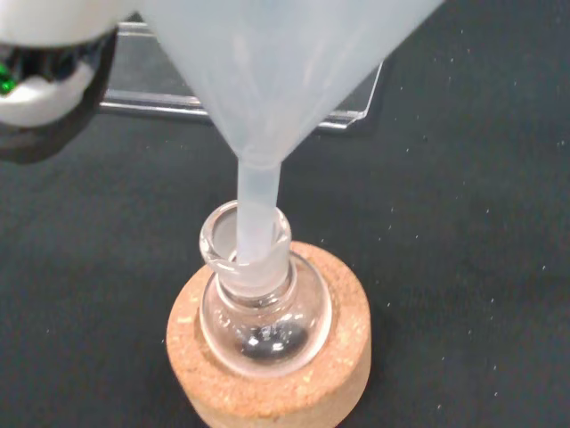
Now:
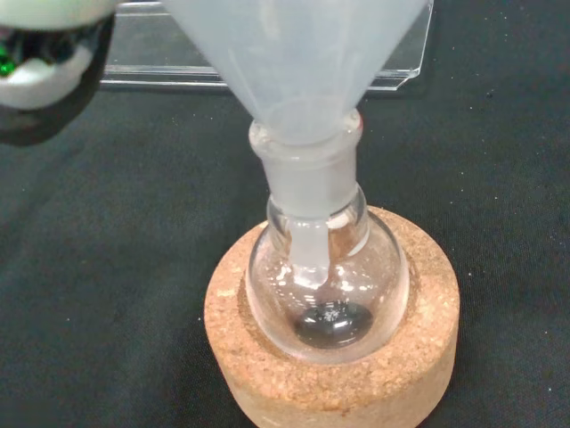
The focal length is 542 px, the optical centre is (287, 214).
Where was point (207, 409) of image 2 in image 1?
[166, 413]
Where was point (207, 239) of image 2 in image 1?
[173, 263]
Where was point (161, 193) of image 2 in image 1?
[133, 218]
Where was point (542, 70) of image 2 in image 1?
[470, 119]
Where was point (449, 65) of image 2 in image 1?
[392, 109]
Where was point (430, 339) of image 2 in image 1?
[344, 360]
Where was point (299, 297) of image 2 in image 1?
[243, 324]
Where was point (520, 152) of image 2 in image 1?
[442, 196]
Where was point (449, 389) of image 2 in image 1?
[363, 399]
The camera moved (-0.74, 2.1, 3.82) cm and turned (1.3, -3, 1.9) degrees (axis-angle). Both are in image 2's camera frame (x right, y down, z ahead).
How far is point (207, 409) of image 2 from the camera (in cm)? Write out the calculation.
Same point in image 1: (166, 413)
Lens distortion: small
Without the rotation = (166, 413) rotated by (-1.3, 3, -1.9) degrees = (201, 428)
Shift in y = 428 - 409 = 19 px
Pixels from centre = 428 - 214 = 214 px
Depth = (focal length × move down - pixels from centre × move ahead) / shift = (542 × 2.1 - 214 × 3.82) / 19 = (1138.2 - 817.48) / 19 = 320.72 / 19 = 16.9 cm
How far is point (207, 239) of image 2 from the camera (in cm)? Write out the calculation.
Same point in image 1: (173, 263)
Lens distortion: small
Without the rotation = (173, 263) rotated by (-1.3, 3, -1.9) degrees = (204, 278)
Shift in y = 278 - 239 = 39 px
Pixels from centre = 278 - 214 = 64 px
Depth = (focal length × move down - pixels from centre × move ahead) / shift = (542 × 2.1 - 64 × 3.82) / 39 = (1138.2 - 244.48) / 39 = 893.72 / 39 = 22.9 cm
